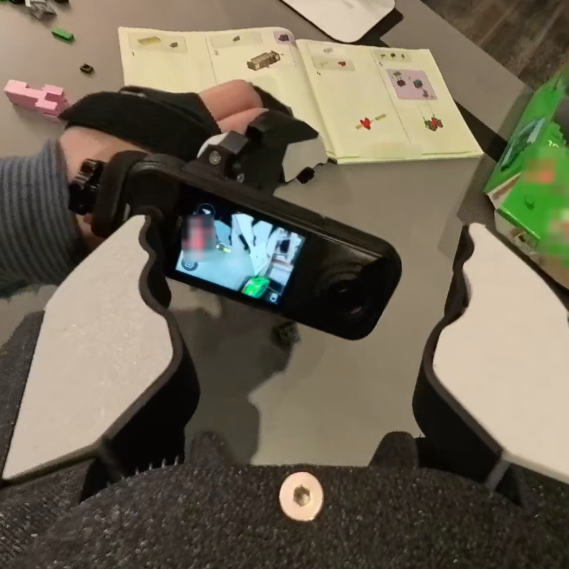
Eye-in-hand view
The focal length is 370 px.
The distance of the point at (253,41) from the pink assembly near (34,96) is about 21.9 cm.
The range from the camera to the pink assembly near (34,96) is 29.2 cm.
Straight-line distance, the point at (451,413) to the point at (165,433): 5.3 cm.
The point at (482,209) lies at a distance from the point at (479,39) of about 190.7 cm.
The straight-line distance between the point at (188,5) and the point at (166,89) is 13.0 cm.
From the lens, the point at (253,41) is about 37.7 cm away.
The point at (482,209) sits 40.0 cm from the camera.
The distance from the camera to the point at (451,413) is 6.7 cm.
